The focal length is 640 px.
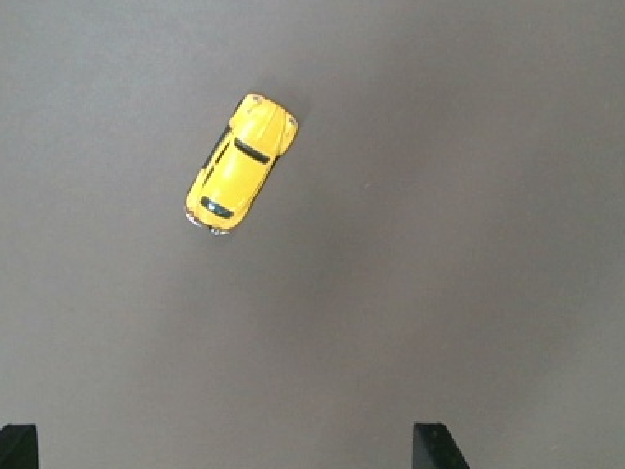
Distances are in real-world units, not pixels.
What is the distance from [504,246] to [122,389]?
1.117 ft

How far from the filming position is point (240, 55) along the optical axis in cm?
46.9

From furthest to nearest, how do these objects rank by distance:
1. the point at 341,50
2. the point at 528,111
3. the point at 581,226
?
the point at 581,226 → the point at 528,111 → the point at 341,50

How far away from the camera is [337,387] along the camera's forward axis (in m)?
0.559

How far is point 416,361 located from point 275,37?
0.970 ft

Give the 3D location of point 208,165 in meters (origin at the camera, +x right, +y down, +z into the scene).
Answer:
(-0.079, -0.052, 0.472)

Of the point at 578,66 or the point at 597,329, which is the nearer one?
the point at 578,66

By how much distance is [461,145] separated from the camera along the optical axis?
51.1cm

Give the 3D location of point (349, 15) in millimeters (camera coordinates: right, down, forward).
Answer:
(27, -164, 471)

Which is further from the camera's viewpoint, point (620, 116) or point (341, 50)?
point (620, 116)

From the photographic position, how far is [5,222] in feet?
1.580

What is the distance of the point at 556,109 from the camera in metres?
0.513

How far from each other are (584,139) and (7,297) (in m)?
0.481

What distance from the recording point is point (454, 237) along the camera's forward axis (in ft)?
1.748

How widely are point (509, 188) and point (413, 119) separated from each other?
0.099m

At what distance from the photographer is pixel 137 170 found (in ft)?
1.587

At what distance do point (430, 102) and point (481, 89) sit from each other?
1.62 inches

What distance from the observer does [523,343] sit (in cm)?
56.9

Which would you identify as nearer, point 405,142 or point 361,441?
point 405,142

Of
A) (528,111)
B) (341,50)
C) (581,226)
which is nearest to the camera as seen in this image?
(341,50)

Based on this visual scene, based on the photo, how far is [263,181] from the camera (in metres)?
0.481

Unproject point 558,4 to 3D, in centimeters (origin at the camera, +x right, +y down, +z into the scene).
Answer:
(18.7, -17.6, 48.9)

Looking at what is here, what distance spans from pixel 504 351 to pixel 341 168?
21.8 cm
